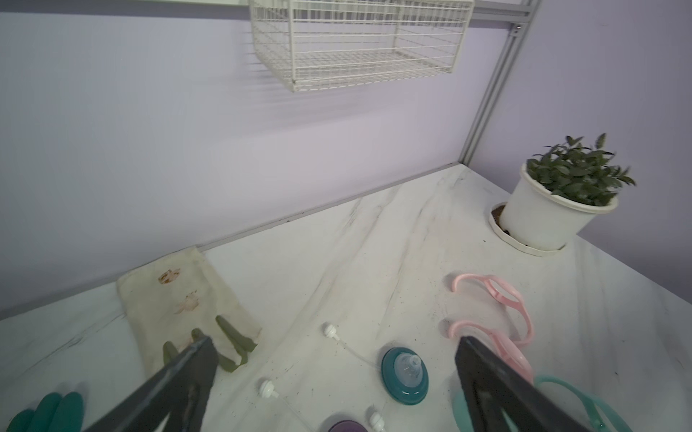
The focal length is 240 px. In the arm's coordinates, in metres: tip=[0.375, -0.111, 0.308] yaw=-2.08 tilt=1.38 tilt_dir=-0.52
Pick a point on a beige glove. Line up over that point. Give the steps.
Beige glove: at (180, 298)
Spot straight below the gripper: below the picture
Error right in the picture ~ -0.250 m
Error up in the picture ~ 0.190 m
Picture right, in the arm's axes = (cos(yaw), sin(yaw)) = (cos(-2.08), sin(-2.08)) = (-0.487, -0.873)
Picture up, in the arm's axes = (-sin(yaw), cos(yaw)) = (0.873, -0.487)
Move = error right * picture right + error up * picture up = -0.250 * (-0.487, -0.873) + 0.190 * (0.873, -0.487) = (0.288, 0.126) m
Target = tip + move = (0.375, -0.111) + (0.288, 0.126) = (0.663, 0.015) m
Distance to move = sqrt(0.288**2 + 0.126**2) = 0.314 m
Lined up to begin with (within 0.02 m)? 0.314 >= 0.02, so no
